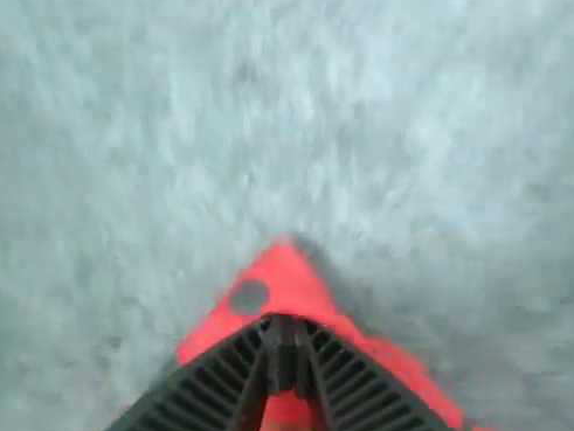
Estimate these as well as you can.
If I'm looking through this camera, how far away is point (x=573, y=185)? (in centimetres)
13.2 centimetres

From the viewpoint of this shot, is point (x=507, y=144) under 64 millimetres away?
no

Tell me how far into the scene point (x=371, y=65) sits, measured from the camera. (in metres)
0.133 metres

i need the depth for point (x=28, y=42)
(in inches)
5.3 inches

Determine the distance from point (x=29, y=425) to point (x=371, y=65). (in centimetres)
12.6 centimetres

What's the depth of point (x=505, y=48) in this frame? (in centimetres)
13.1 centimetres

